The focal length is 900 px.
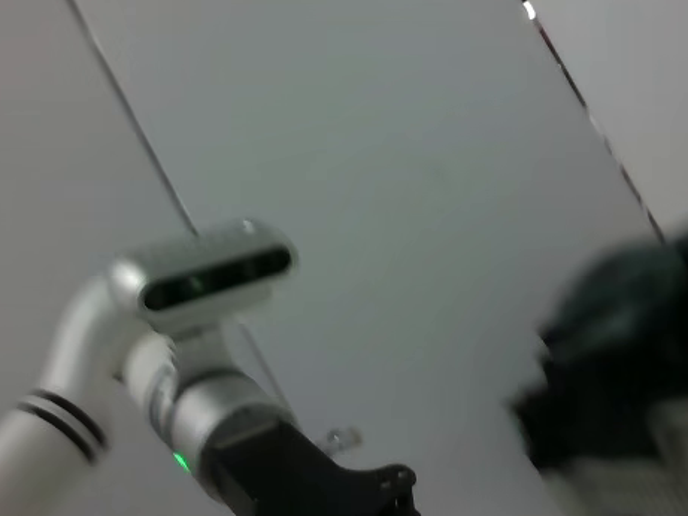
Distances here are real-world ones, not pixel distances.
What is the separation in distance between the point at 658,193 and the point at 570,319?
0.221 meters

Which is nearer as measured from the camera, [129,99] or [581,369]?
[581,369]

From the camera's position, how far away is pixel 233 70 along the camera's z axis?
2.647 feet

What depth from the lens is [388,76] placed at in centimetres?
83.3

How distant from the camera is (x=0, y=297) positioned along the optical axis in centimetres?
75.1

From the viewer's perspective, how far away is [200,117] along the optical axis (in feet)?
2.618

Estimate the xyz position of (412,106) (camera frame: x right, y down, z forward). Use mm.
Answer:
(63, -140, 834)

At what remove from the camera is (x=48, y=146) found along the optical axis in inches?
30.32

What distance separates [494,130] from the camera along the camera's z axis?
84.6 cm

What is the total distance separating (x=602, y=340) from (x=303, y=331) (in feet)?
0.933

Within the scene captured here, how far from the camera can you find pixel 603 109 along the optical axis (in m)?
0.823

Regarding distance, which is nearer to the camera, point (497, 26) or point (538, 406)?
point (538, 406)

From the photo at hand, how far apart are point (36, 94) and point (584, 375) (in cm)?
50.3

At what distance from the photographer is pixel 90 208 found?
772 mm

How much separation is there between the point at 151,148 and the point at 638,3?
0.418 m

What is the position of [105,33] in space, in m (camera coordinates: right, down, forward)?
(-0.208, -0.196, 0.789)

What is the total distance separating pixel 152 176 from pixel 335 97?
17.9cm

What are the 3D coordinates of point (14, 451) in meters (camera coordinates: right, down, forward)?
(-0.184, 0.108, 0.506)

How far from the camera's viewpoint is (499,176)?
84.3cm

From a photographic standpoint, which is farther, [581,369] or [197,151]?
[197,151]

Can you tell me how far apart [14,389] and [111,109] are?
0.250m
